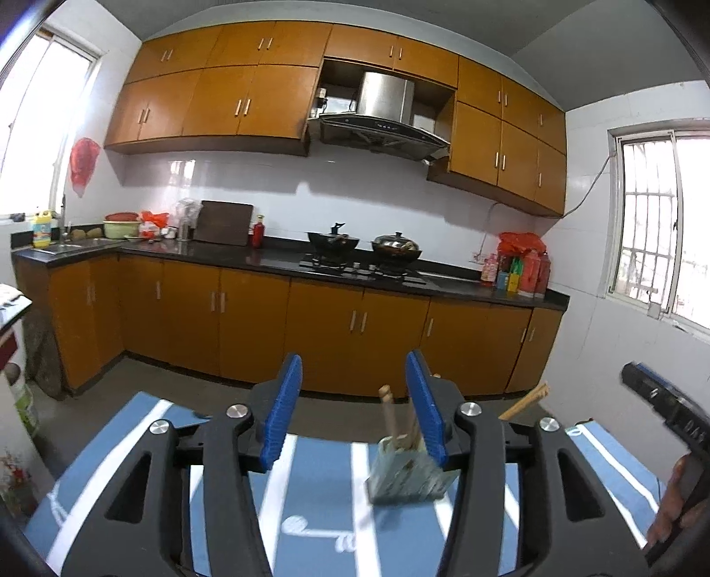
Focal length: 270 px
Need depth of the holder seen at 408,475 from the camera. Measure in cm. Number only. 30.6
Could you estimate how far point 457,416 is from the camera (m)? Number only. 0.080
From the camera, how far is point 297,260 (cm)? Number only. 160.2
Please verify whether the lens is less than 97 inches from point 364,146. yes
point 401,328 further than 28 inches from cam yes
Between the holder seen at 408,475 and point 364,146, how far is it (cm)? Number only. 186.7
